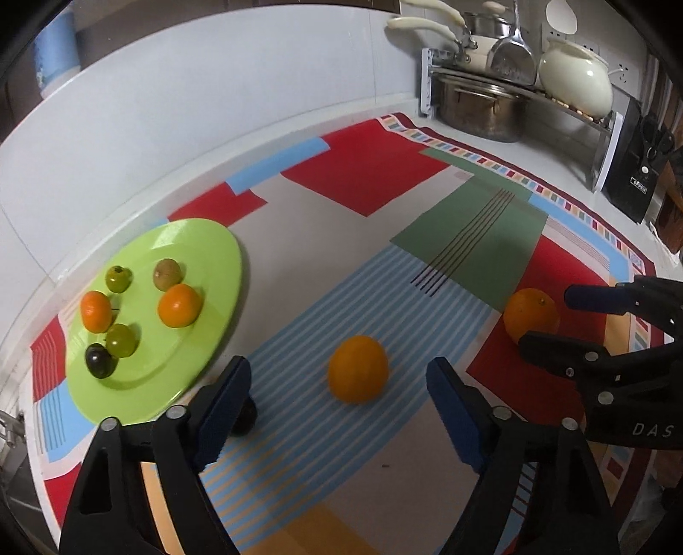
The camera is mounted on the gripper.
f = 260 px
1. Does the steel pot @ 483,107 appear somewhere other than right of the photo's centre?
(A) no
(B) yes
(A) no
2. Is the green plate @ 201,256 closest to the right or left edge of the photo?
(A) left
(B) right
(A) left
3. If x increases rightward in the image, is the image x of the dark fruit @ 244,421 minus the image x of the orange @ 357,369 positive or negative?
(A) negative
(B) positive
(A) negative
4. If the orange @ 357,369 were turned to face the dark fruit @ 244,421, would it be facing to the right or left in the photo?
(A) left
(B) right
(A) left
